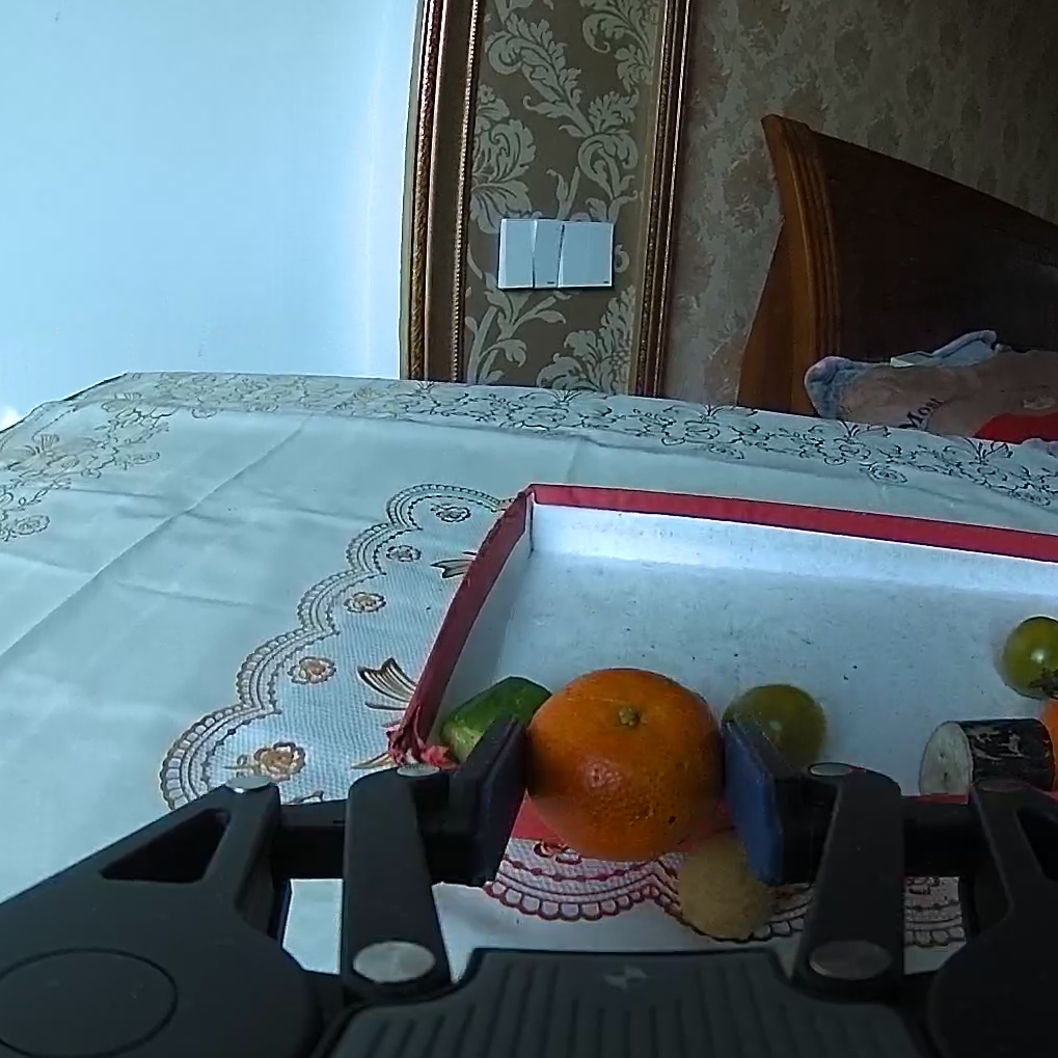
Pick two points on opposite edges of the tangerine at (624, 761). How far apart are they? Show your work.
Actual span ≈ 3.8 cm
Edges: (624, 669), (624, 860)
Span in the image = 860 − 669 = 191 px
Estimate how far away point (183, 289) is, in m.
0.742
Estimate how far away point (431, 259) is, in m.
0.848
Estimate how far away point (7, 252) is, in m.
0.591
